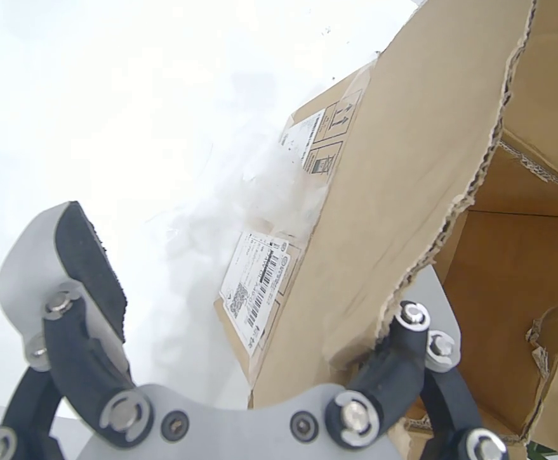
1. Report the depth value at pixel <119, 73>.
around 0.275 meters
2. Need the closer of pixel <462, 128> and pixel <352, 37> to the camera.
pixel <462, 128>
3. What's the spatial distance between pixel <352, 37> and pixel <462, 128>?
around 0.338 meters
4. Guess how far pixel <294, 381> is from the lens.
around 0.127 meters
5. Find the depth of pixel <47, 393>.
around 0.074 meters
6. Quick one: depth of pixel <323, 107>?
around 0.248 meters
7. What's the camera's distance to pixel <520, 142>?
around 0.243 meters
